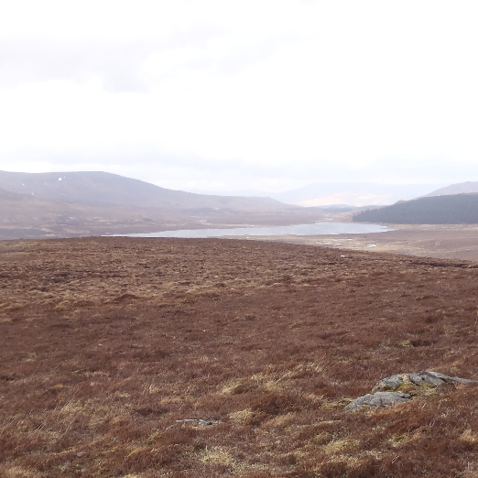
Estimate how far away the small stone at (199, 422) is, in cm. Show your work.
Edges: (177, 422), (221, 421)
True size ≈ 37.9 cm
Size in the image = √((221 − 177)² + (422 − 421)²) = 44 px
Focal length ≈ 790 px
Distance from the camera = focal length × true size ÷ size in the image = 790 × 37.9 ÷ 44 = 680.5 cm
